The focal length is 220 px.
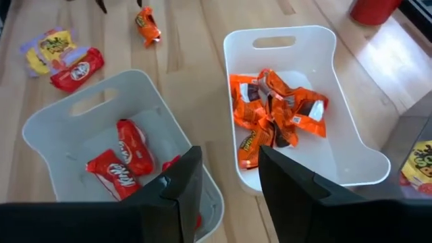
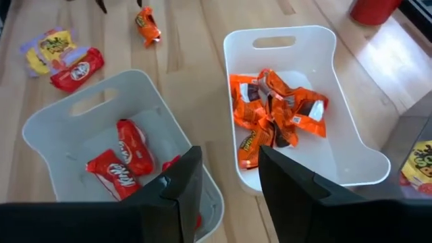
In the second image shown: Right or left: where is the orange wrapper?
Left.

